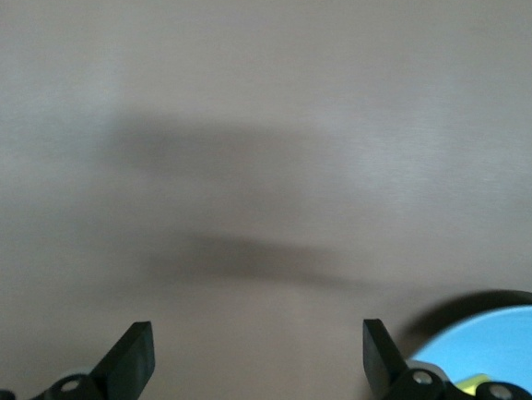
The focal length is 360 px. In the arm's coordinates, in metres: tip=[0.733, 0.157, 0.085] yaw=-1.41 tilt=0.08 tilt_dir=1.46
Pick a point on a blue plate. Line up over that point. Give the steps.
Blue plate: at (523, 345)
Spot straight below the gripper: (274, 267)
Error right in the image ≈ 0.169 m
Error up in the image ≈ -0.052 m
Image right, in the arm's axes = (cos(yaw), sin(yaw)) = (cos(-1.41), sin(-1.41)) = (0.160, -0.987)
Image up, in the arm's axes = (-sin(yaw), cos(yaw)) = (0.987, 0.160)
Move = error right × image right + error up × image up = 0.169 × (0.160, -0.987) + (-0.052) × (0.987, 0.160) = (-0.024, -0.175) m
Target = tip + move = (0.733, 0.157) + (-0.024, -0.175) = (0.709, -0.018) m
Length of the move = √((-0.024)² + (-0.175)²) = 0.177 m
Lined up to begin with (within 0.02 m)? 0.177 ≥ 0.02, so no
